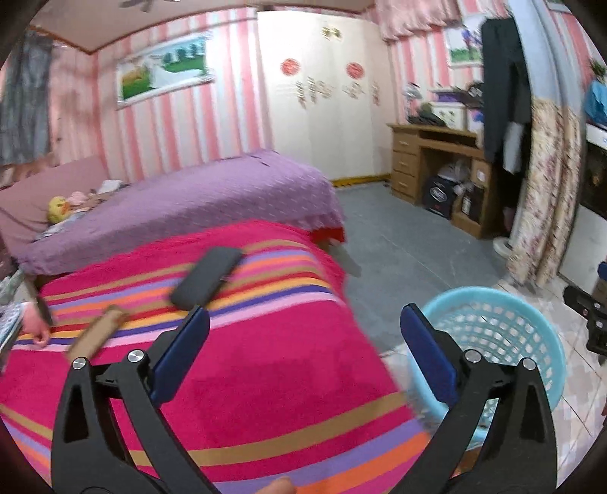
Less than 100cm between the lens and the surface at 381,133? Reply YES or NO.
NO.
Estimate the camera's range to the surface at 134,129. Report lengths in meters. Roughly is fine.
Approx. 2.10m.
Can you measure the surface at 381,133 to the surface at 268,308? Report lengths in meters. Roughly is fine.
Approx. 2.78m.
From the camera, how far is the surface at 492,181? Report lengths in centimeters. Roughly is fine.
Approx. 115cm.
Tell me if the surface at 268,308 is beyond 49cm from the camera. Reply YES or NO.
NO.
